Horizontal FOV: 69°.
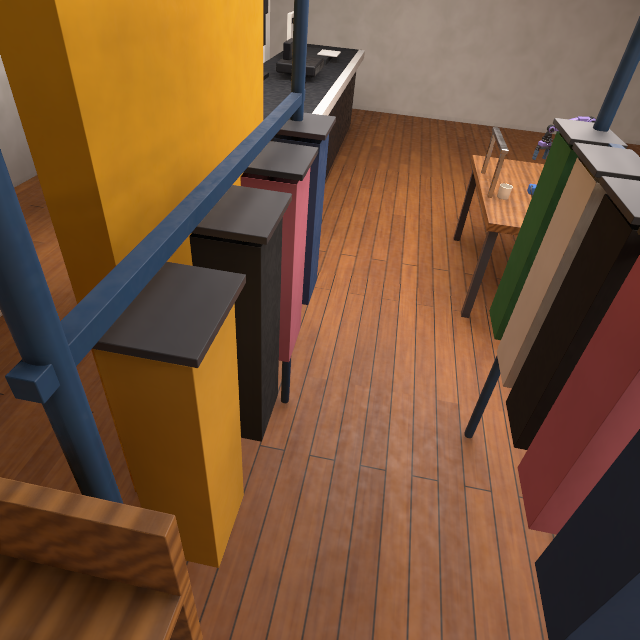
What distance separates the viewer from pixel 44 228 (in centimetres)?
423.9

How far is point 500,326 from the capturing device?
2.058 meters

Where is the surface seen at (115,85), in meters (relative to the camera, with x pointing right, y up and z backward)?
(-0.570, 0.654, -1.302)

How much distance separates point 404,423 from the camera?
277.8 centimetres

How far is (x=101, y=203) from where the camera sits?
1332 millimetres

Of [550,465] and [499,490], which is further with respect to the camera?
[499,490]

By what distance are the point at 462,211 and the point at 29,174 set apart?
4.545 metres

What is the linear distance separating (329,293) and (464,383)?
1.284 meters

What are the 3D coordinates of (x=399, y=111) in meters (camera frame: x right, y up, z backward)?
(1.394, 3.656, -8.190)

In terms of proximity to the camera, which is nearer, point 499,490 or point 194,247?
point 194,247

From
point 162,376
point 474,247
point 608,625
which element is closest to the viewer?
point 162,376

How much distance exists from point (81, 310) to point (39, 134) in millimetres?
848

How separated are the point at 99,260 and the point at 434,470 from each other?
6.470 ft

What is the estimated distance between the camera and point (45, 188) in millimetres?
1334

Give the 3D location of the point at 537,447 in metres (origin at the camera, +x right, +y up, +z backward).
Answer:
(0.670, -0.393, -1.439)

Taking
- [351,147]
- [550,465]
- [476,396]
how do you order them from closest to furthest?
[550,465], [476,396], [351,147]

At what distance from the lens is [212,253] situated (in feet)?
3.769

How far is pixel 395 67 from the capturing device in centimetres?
779.1

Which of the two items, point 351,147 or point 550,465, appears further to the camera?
point 351,147

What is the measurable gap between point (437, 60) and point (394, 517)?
299.39 inches

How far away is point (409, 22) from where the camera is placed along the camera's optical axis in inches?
290.53

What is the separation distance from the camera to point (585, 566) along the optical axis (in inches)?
41.95

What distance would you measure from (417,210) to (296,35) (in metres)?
3.703
